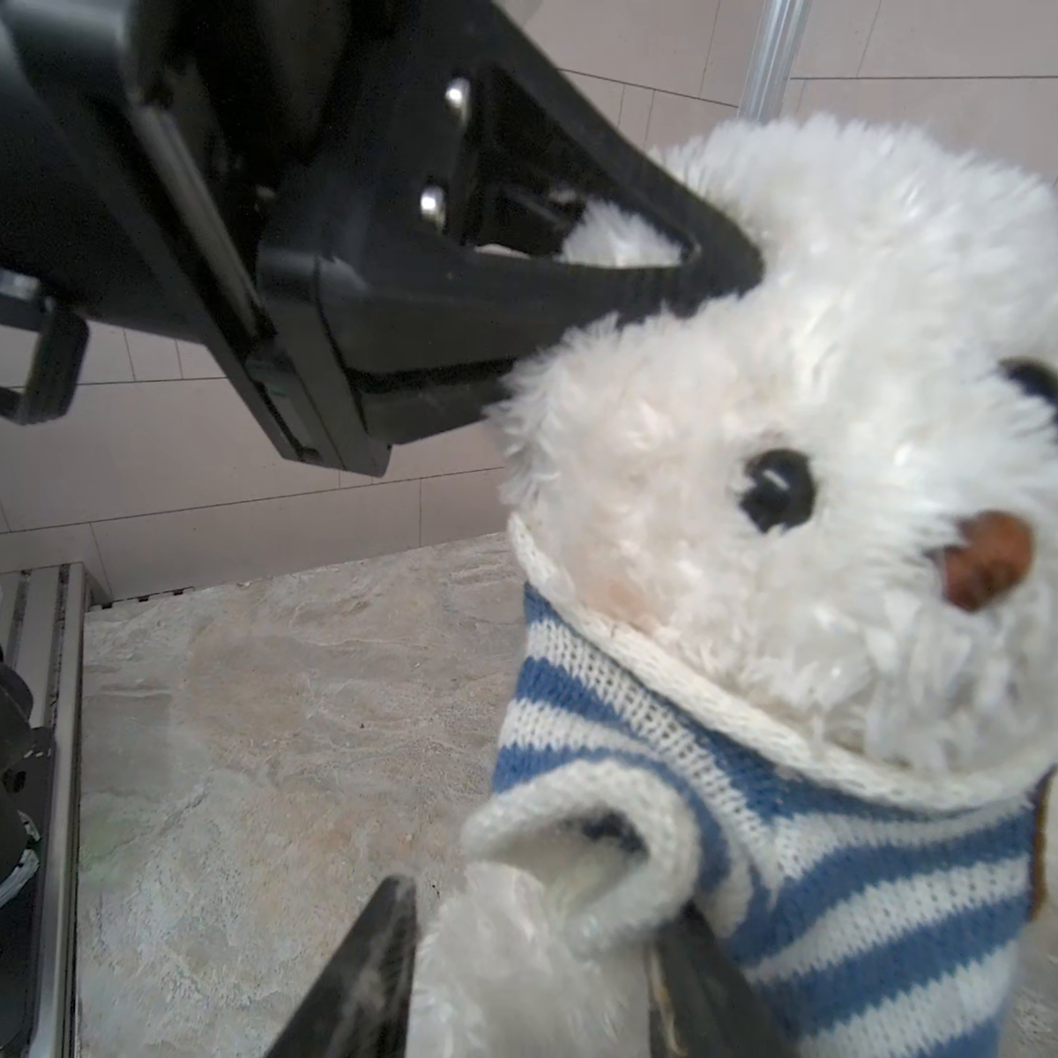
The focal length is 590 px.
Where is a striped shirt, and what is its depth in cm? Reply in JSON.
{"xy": [868, 905], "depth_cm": 9.2}
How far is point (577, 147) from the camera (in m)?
0.110
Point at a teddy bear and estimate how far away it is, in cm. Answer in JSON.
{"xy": [808, 526], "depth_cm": 9.1}
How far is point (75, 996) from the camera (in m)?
0.314
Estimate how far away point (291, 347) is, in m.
0.103
